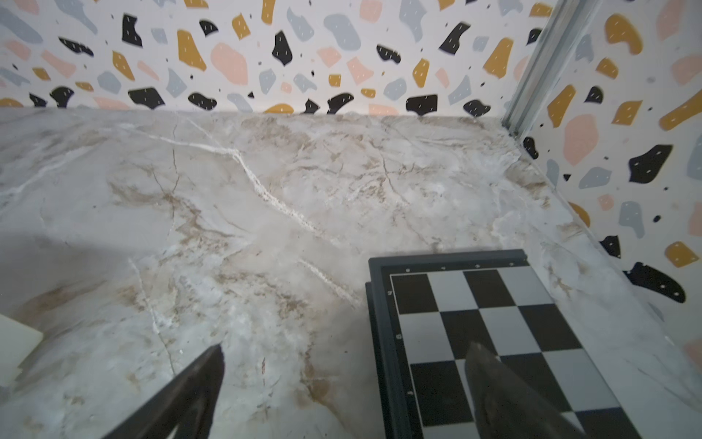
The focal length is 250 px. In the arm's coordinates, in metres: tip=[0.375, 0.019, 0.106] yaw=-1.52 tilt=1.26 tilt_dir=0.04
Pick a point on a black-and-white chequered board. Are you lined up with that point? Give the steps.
Black-and-white chequered board: at (490, 322)
Going straight down, the gripper lands at: (345, 410)
Gap right in the image ≈ 0.093 m
Gap up in the image ≈ 0.037 m
Image right, in the arm's axes = (cos(yaw), sin(yaw)) = (cos(-1.52), sin(-1.52)) = (0.051, -0.999)
Image up, in the arm's axes = (-sin(yaw), cos(yaw)) = (0.999, 0.051)
Move = gap right × image right + gap up × image up = 0.093 × (0.051, -0.999) + 0.037 × (0.999, 0.051) = (0.042, -0.091) m
Goal = tip + move = (0.375, 0.019) + (0.042, -0.091) = (0.417, -0.072) m
Distance to move = √(0.042² + (-0.091)²) = 0.100 m
Lined up (within 0.02 m)? 0.100 ≥ 0.02, so no
